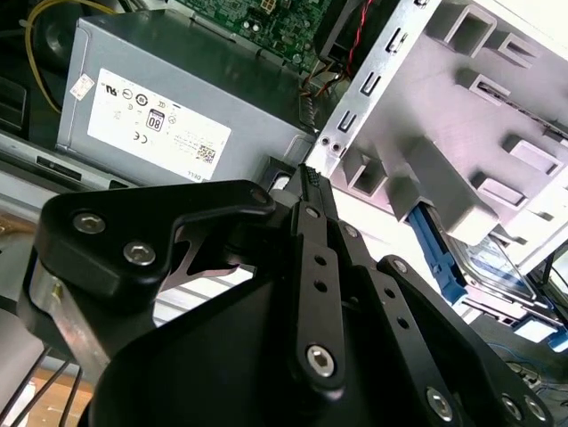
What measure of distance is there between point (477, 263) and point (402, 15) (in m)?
0.22

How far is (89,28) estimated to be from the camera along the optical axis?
178 mm

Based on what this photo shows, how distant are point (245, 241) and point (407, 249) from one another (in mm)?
374

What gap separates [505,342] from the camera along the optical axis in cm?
168.8

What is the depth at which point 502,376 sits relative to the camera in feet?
0.27

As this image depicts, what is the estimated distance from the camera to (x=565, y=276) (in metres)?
1.32

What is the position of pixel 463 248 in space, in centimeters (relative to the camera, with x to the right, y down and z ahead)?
(15.7, 3.0, 30.7)

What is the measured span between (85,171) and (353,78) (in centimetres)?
16.6

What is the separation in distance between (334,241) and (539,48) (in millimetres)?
313

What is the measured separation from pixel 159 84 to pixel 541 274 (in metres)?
1.31

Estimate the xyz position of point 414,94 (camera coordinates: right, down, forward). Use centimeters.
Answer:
(12.5, -11.5, 33.6)

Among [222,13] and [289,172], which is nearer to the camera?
[289,172]

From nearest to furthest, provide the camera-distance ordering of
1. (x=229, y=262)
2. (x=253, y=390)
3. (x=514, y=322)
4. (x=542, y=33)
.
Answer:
1. (x=253, y=390)
2. (x=229, y=262)
3. (x=514, y=322)
4. (x=542, y=33)

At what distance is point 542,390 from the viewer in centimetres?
189.1

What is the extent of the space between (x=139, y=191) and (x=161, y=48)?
0.14 metres

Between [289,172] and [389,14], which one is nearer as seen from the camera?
[389,14]

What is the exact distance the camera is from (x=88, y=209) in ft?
0.26

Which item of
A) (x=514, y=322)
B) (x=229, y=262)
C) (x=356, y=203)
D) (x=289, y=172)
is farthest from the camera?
(x=356, y=203)

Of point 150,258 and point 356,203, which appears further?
point 356,203

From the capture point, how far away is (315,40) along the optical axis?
242 mm

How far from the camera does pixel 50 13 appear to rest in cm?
30.7

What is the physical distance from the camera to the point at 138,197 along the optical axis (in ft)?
0.29

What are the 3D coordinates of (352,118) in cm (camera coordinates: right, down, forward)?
(3.6, -5.0, 18.4)
